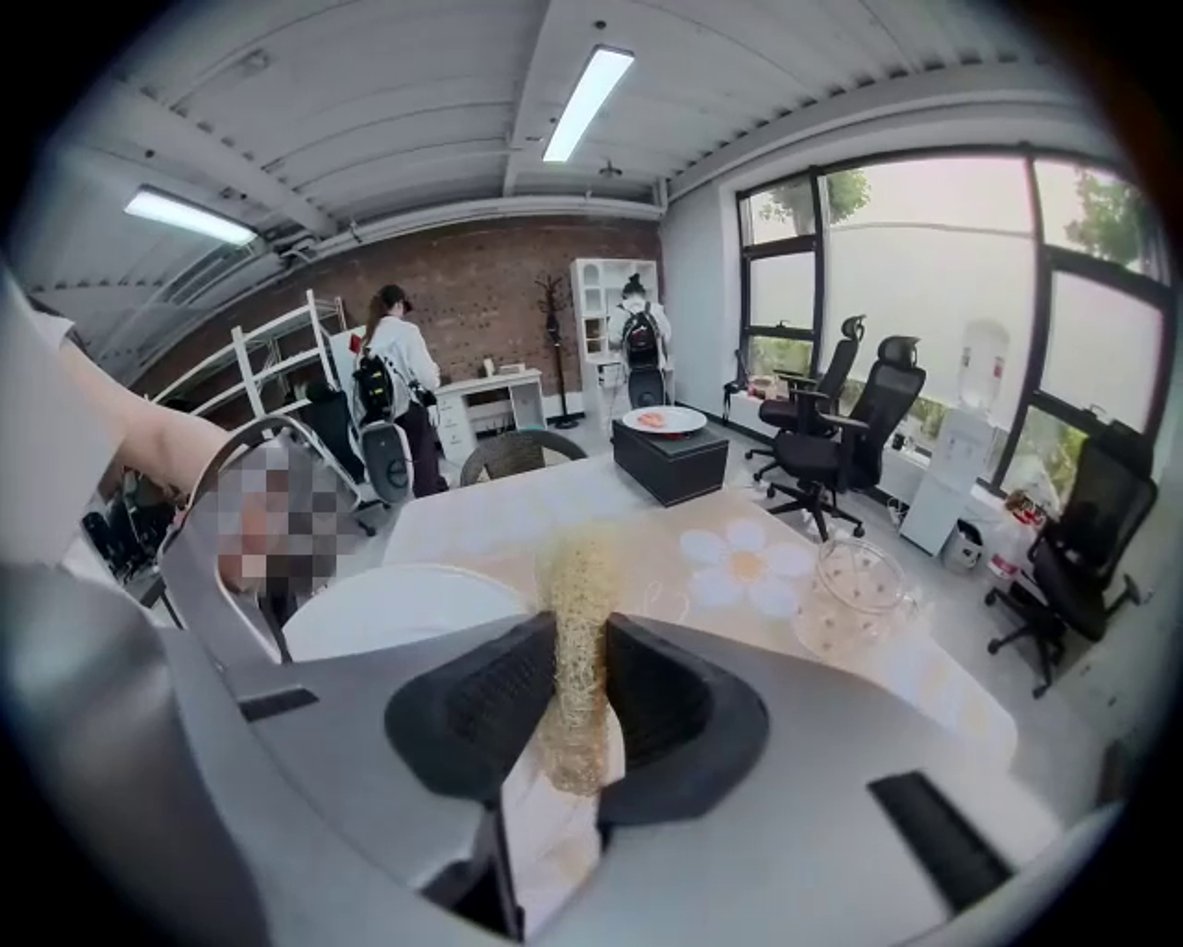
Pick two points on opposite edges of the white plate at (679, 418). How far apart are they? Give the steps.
Actual size ≈ 14.8 cm
Opposite edges: (623, 420), (705, 420)
Size in pixels = 705 − 623 = 82 px
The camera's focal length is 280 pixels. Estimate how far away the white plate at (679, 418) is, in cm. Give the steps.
Distance = focal length × actual size ÷ size in pixels = 280 × 14.8 ÷ 82 = 50.5 cm
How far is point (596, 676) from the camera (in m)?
0.097
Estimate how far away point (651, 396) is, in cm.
223.7
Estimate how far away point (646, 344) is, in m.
2.072
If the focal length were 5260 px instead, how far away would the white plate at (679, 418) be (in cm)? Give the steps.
Distance = focal length × actual size ÷ size in pixels = 5260 × 14.8 ÷ 82 = 949.4 cm
